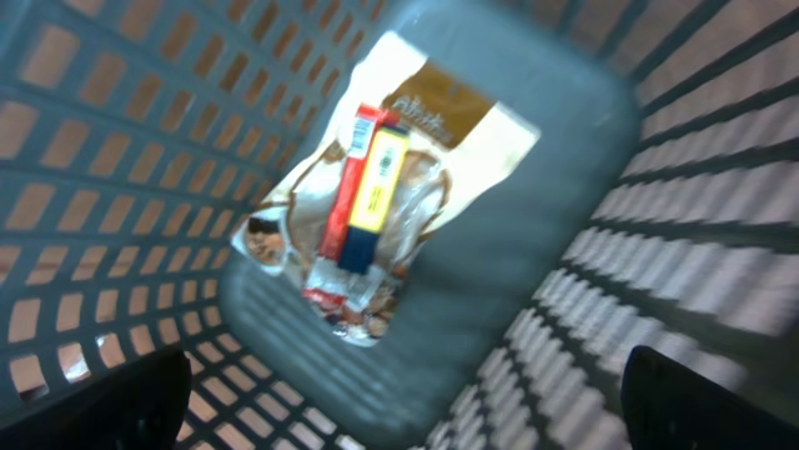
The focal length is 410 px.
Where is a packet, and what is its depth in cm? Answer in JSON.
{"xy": [470, 139], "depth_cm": 31.7}
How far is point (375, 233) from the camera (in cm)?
30.1
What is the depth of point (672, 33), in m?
0.246
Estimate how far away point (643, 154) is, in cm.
27.8
